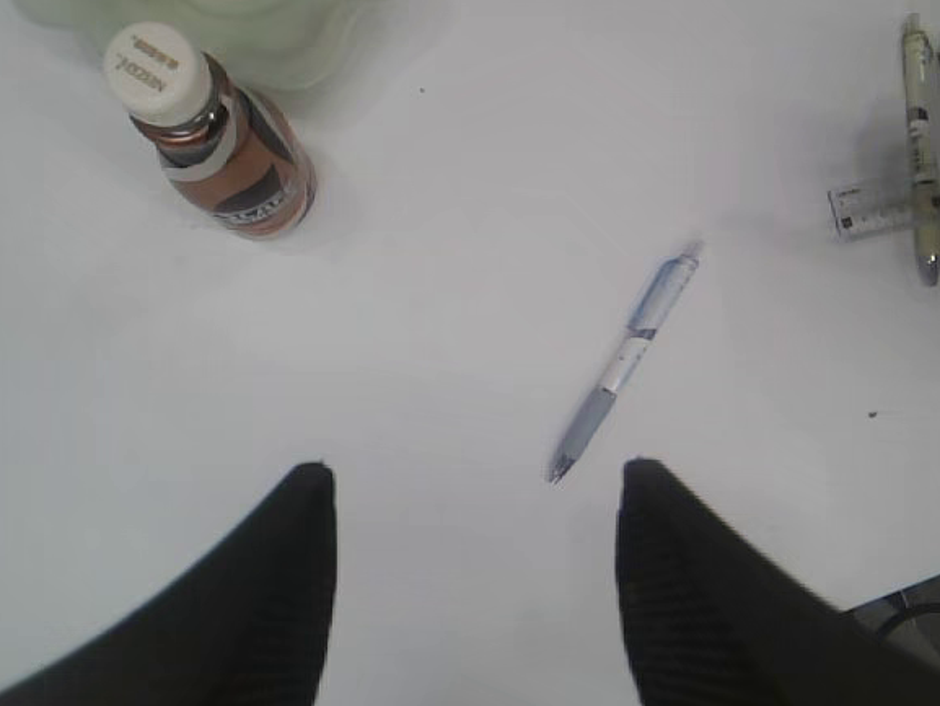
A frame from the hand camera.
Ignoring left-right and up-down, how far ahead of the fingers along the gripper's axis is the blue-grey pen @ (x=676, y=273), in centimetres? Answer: Something like 29.9 centimetres.
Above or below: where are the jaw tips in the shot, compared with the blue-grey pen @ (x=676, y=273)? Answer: In the shot, the jaw tips are below the blue-grey pen @ (x=676, y=273).
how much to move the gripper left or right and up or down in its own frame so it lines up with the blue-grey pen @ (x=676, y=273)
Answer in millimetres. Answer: Move 108 millimetres to the right and 61 millimetres down.
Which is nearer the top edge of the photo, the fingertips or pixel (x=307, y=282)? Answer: Pixel (x=307, y=282) is nearer the top of the photo than the fingertips.
